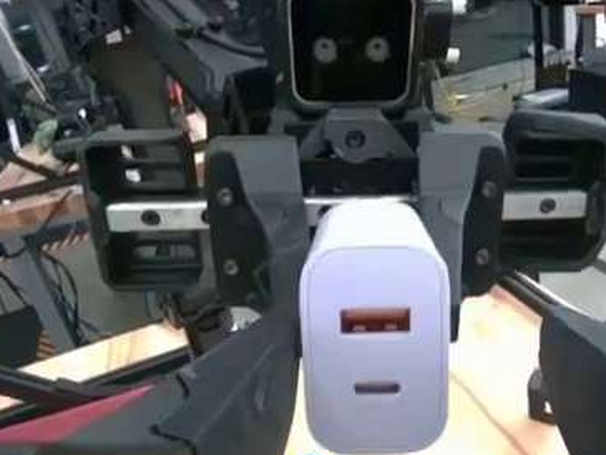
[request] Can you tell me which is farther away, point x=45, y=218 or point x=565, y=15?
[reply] point x=565, y=15
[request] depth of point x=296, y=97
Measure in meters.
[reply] 0.20
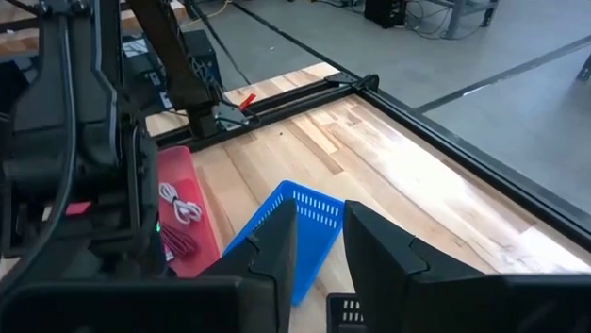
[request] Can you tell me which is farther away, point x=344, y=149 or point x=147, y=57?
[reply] point x=147, y=57
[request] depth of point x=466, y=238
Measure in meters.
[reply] 0.45
